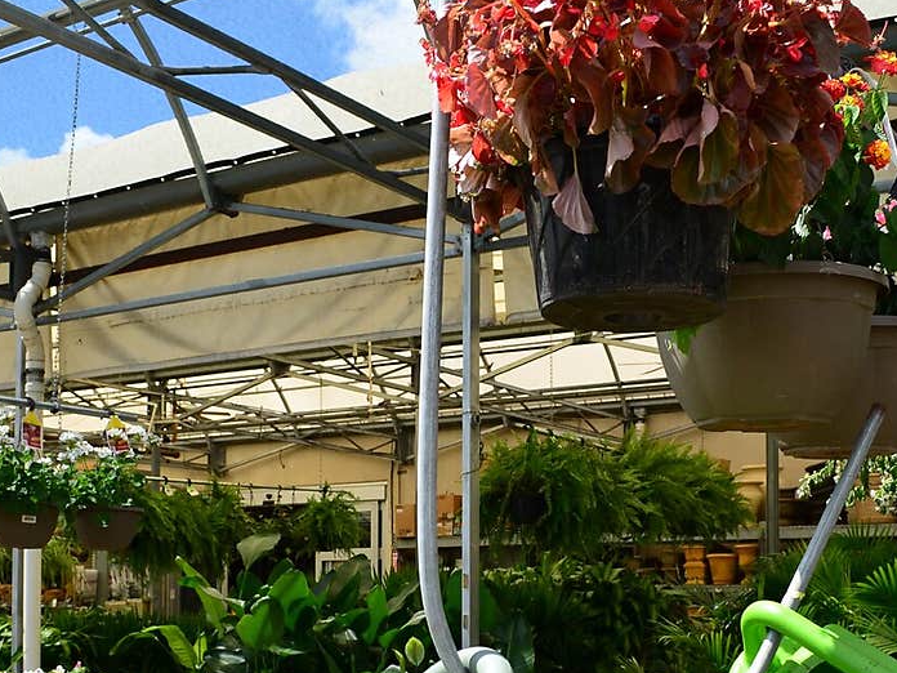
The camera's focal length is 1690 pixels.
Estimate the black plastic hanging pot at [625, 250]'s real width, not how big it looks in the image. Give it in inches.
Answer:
Around 8.8 inches
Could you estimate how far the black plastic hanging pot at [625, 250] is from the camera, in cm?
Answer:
Around 171.9 centimetres
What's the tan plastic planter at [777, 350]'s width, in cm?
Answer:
Around 27.6 centimetres
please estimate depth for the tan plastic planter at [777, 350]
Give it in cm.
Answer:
Around 193.5 centimetres
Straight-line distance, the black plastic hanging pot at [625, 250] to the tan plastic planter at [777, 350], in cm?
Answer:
Around 29.5 centimetres
